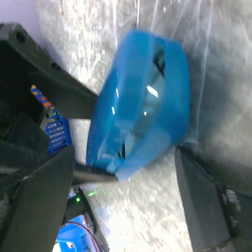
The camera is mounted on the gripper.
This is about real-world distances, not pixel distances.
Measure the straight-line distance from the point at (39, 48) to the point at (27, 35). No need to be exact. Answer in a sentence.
Taking depth into account, the point at (39, 48) and the point at (27, 35) are 12 mm apart.

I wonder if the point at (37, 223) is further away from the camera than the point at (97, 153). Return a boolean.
false

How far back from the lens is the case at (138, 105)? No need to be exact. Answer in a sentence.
As far as I can tell, the case at (138, 105) is 97 mm from the camera.

